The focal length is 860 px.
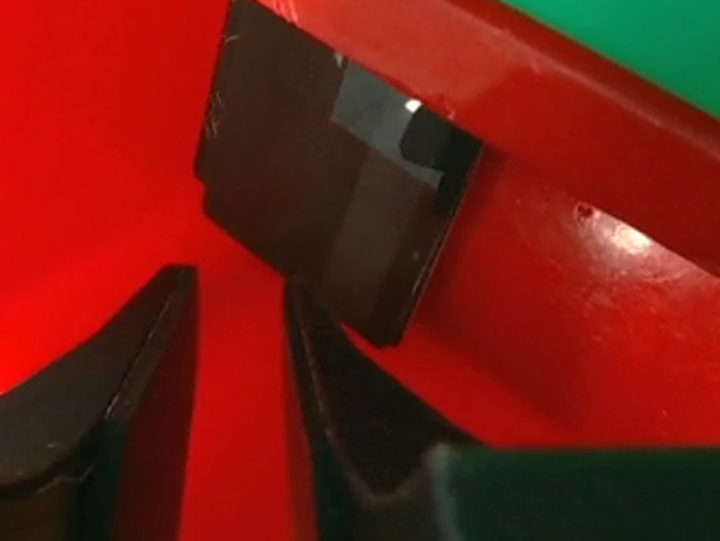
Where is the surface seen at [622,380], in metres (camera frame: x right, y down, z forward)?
(0.048, 0.020, 0.167)

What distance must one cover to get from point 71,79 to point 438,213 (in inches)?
2.76

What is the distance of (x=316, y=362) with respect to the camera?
0.103 meters

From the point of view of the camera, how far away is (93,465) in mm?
70

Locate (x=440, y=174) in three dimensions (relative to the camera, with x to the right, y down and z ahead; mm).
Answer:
(14, -17, 155)

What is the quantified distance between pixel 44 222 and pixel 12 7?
0.164ft

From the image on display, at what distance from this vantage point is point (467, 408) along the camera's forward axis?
18.2cm

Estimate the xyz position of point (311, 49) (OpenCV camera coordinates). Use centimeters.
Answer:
(-0.9, -4.1, 15.8)

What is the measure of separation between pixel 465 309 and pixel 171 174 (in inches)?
2.76

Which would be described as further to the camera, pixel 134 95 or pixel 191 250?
pixel 191 250

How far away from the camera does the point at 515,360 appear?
0.586 feet

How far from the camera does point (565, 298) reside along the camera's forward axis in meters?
0.165

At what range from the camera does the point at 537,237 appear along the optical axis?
6.42 inches

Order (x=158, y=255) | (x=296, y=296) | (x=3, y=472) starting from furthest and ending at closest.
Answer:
(x=158, y=255)
(x=296, y=296)
(x=3, y=472)

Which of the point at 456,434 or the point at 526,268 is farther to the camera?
the point at 526,268

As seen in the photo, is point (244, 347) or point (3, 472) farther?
point (244, 347)

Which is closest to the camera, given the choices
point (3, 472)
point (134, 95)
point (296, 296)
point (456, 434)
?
point (3, 472)

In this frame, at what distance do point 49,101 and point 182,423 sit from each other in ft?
0.199

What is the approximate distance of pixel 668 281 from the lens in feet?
0.500

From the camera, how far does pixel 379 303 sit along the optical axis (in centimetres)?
17.8

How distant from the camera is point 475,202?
0.548 ft

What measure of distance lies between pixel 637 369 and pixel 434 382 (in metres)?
0.041

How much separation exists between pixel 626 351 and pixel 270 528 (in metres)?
0.072
